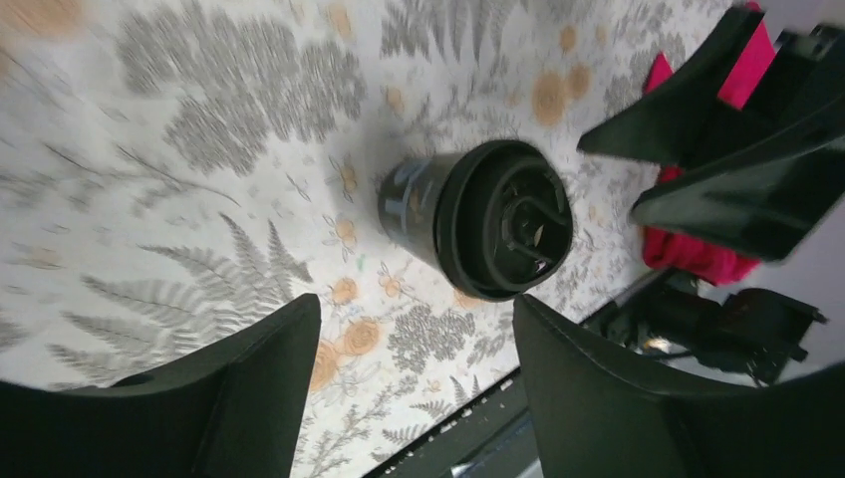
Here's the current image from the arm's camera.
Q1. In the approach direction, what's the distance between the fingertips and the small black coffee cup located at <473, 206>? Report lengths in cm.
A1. about 6.4 cm

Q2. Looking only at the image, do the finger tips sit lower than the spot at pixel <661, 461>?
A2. no

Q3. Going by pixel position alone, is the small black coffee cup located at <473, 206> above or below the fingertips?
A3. above

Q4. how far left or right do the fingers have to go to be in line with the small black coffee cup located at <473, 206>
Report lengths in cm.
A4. 2.6 cm right

